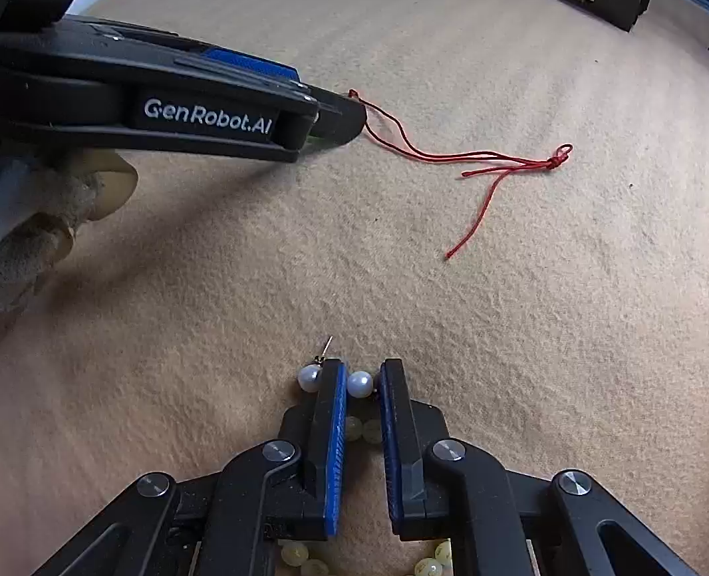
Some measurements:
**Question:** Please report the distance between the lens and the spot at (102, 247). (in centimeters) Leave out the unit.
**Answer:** 15.5

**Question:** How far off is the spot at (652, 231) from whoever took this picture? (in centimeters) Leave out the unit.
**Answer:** 13.5

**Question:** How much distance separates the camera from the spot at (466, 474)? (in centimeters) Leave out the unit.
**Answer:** 7.1

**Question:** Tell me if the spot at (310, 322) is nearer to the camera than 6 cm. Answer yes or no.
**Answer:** no

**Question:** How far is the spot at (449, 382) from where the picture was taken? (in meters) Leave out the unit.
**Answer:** 0.120

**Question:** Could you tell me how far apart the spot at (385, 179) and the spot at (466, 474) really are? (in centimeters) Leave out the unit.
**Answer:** 11.5

